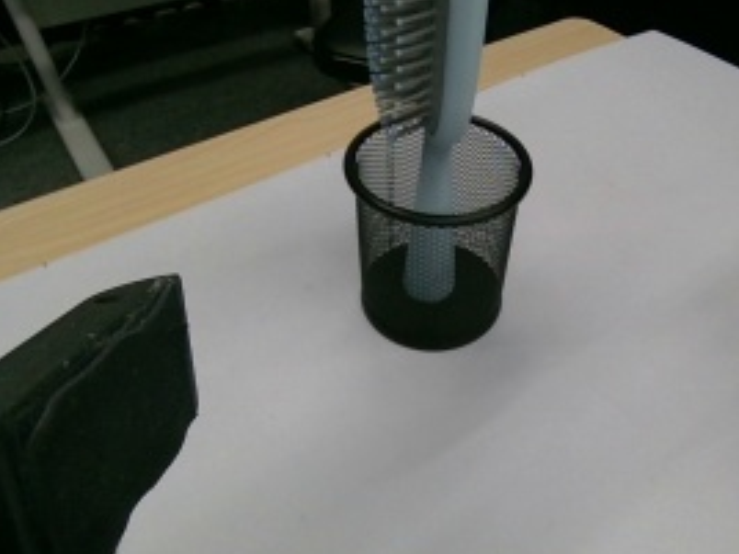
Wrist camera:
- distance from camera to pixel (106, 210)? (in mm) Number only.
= 450
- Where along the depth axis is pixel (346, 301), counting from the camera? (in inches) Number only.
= 14.1
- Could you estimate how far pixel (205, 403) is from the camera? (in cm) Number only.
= 31.4
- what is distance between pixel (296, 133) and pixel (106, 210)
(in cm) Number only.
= 15.9
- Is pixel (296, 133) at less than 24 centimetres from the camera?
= No.
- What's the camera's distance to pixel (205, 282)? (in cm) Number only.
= 37.3
